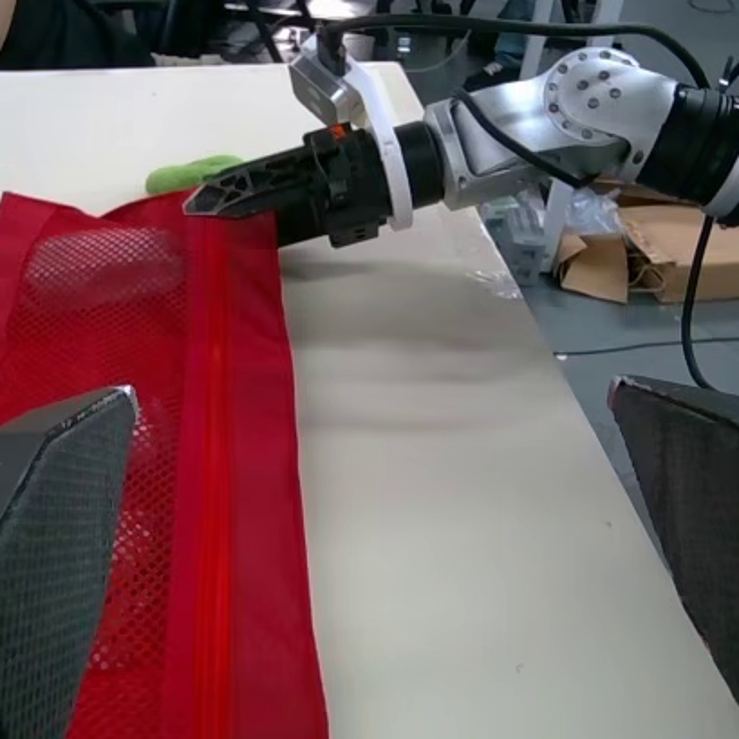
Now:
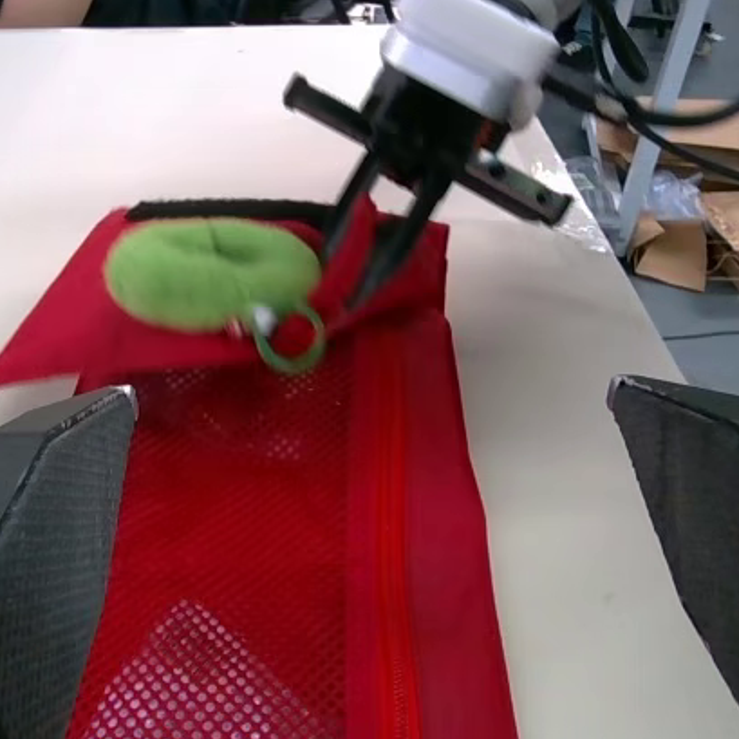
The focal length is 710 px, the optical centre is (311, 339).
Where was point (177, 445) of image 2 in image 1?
hidden
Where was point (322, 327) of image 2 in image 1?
moved
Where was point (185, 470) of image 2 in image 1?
hidden
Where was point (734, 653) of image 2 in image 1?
on the gripper
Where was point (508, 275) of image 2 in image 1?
[428, 325]
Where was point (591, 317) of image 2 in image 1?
[510, 365]
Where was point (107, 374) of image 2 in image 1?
hidden
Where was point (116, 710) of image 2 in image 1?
out of view
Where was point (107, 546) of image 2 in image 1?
on the gripper
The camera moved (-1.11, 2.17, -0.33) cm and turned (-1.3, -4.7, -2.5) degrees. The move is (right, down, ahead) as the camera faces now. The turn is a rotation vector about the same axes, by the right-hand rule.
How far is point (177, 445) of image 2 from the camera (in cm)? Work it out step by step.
Match in image 1: hidden, so can't triangulate
Depth ≈ 28.0 cm
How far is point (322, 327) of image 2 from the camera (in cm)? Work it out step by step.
Match in image 1: it moved, so can't triangulate
Depth ≈ 27.6 cm
